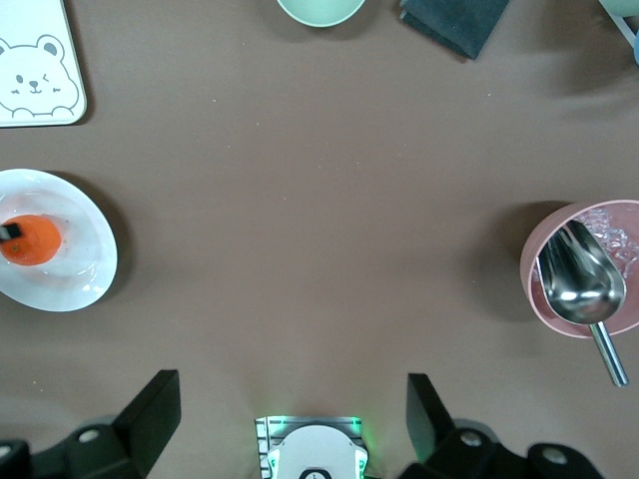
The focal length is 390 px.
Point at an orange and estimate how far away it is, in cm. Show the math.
Pixel: (35, 241)
Edge pixels: (26, 266), (36, 216)
Size in the image = √((36 - 26)² + (266 - 216)²) = 51 px
Physical size ≈ 7.3 cm
Distance from the camera = focal length × physical size / size in the image = 390 × 7.3 / 51 = 55.8 cm
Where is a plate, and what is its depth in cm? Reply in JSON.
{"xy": [75, 274], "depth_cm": 61.4}
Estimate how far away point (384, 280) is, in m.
0.614
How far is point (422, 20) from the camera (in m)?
0.462
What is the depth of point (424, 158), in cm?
54.7
